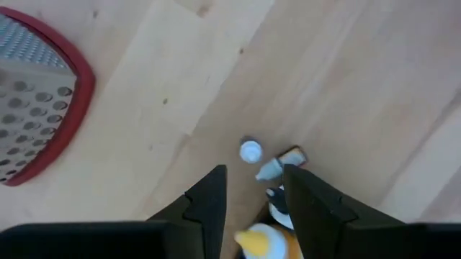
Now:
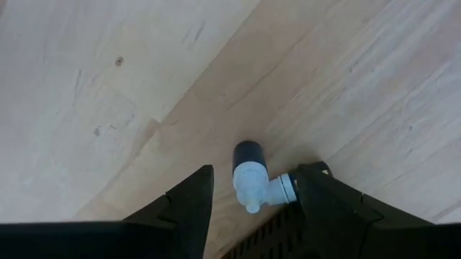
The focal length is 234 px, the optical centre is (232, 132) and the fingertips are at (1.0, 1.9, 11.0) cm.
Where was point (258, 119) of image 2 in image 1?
[250, 122]
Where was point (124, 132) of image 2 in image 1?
[167, 145]
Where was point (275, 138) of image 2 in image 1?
[263, 133]
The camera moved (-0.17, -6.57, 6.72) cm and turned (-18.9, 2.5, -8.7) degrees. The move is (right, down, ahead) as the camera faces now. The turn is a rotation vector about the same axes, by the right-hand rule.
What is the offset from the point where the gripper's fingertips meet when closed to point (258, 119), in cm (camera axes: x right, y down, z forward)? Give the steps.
Same point in image 1: (250, 122)
Lens distortion: small
Without the rotation = (250, 122) rotated by (18.9, -2.5, 8.7) degrees = (248, 43)
Parallax in y = 43 - 119 = -76 px
Pixels from centre = 43 - 132 = -89 px
Depth = (focal length · move down - pixels from centre · move ahead) / parallax = (234 · (-6.57) - (-89) · 6.72) / (-76) = (-1537.38 - (-598.08)) / (-76) = -939.3 / (-76) = 12.4 cm
Right of the camera = (x - centre x) · depth / focal length = (258 - 232) · 12.4 / 234 = 1.4 cm
Down from the camera = (y - centre y) · depth / focal length = (119 - 132) · 12.4 / 234 = -0.7 cm
From the fingertips = (right, down, depth) - fingertips = (1.4, -0.7, 12.4) - (1.0, 1.9, 11.0) = (0.4, -2.6, 1.4) cm
Would closing now pinch that exact spot? no
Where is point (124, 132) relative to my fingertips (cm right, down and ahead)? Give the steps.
Same point in image 1: (167, 145)
Lens distortion: small
Without the rotation = (167, 145) rotated by (18.9, -2.5, 8.7) degrees = (157, 54)
Parallax in y = 54 - 132 = -78 px
Pixels from centre = 54 - 132 = -78 px
Depth = (focal length · move down - pixels from centre · move ahead) / parallax = (234 · (-6.57) - (-78) · 6.72) / (-78) = (-1537.38 - (-524.16)) / (-78) = -1013.22 / (-78) = 13.0 cm
Right of the camera = (x - centre x) · depth / focal length = (124 - 232) · 13.0 / 234 = -6.0 cm
Down from the camera = (y - centre y) · depth / focal length = (132 - 132) · 13.0 / 234 = 0.0 cm
From the fingertips = (right, down, depth) - fingertips = (-6.0, 0.0, 13.0) - (1.0, 1.9, 11.0) = (-7.0, -1.9, 2.0) cm
Would closing now pinch that exact spot? no
